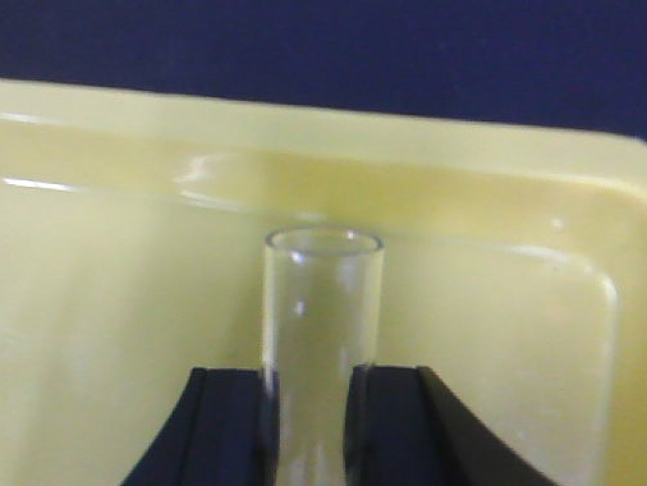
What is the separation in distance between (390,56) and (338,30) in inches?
0.89

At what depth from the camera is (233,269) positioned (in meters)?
0.204

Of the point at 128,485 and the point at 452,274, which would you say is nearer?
the point at 128,485

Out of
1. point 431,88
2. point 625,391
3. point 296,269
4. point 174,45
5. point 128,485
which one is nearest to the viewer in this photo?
point 128,485

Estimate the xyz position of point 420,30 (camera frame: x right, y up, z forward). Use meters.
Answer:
(0.033, 0.073, 0.219)

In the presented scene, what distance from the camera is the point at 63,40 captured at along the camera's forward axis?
0.817 ft

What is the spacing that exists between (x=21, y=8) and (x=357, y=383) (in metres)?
0.233

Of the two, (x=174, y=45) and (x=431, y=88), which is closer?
(x=431, y=88)

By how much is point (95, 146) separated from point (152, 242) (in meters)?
0.036

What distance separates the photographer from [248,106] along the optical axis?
186mm

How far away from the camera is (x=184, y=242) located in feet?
0.687

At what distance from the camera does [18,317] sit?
214 mm

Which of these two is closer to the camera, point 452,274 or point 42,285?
point 452,274

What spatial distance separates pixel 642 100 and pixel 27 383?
0.703 feet

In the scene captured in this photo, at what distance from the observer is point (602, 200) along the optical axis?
0.525 ft

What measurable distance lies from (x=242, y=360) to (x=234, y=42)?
0.383 ft

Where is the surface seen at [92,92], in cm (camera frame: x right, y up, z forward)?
(-7.2, 4.7, 19.7)

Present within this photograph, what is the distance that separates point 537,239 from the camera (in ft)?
0.595

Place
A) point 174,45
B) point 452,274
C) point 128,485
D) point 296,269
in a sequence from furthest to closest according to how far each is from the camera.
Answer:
point 174,45
point 452,274
point 296,269
point 128,485

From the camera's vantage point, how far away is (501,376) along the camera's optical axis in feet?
0.584

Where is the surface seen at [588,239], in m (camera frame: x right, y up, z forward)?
(0.071, 0.001, 0.173)

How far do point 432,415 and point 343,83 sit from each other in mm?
145

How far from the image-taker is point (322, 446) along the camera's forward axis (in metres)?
0.114
